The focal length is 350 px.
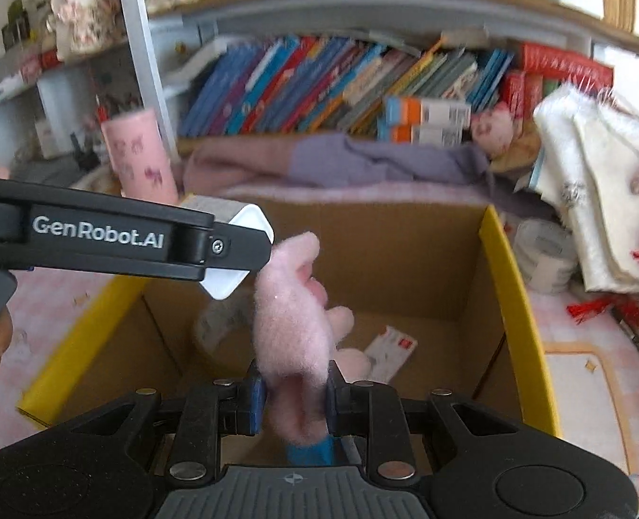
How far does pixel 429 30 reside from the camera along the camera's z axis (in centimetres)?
57.9

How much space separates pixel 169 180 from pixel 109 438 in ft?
1.695

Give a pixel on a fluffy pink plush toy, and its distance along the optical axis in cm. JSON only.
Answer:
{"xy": [291, 319], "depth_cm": 12.2}

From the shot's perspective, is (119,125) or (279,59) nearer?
(119,125)

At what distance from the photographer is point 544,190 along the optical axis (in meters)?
0.344

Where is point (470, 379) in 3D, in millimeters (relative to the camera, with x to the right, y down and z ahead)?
(109, 83, 225)

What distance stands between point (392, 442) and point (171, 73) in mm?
695

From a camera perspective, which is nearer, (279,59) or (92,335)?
(92,335)

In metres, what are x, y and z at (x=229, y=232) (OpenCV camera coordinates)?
(-0.032, -0.010, 0.123)

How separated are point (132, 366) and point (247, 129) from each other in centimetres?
56.1

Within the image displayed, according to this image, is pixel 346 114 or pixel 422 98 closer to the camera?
pixel 422 98

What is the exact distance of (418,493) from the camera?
0.050 meters

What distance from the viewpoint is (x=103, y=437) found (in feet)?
0.182

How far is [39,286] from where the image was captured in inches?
15.04

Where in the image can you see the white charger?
[251, 222]

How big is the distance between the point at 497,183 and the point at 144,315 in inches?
19.46

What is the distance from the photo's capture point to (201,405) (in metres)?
0.077

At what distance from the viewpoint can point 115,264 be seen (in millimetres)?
77

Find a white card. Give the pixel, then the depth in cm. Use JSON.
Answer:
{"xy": [391, 350], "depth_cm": 26.1}

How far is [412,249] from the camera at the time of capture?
263 millimetres
